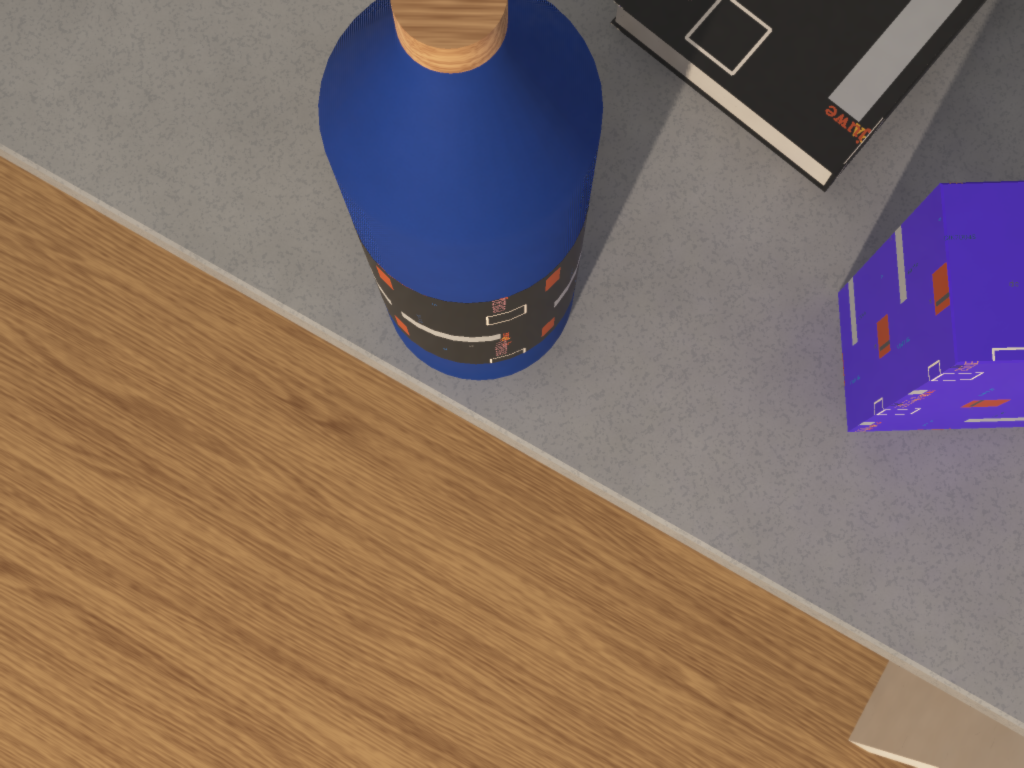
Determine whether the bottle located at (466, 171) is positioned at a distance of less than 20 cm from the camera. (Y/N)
N

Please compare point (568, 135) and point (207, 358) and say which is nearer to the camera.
point (568, 135)

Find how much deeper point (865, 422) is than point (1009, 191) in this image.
about 12.3 cm

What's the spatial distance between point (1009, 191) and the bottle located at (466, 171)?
about 21.1 cm

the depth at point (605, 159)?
about 68.3 cm

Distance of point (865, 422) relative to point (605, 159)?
about 17.4 cm

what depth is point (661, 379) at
about 66.4 cm

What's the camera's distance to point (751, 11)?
about 66.9 cm

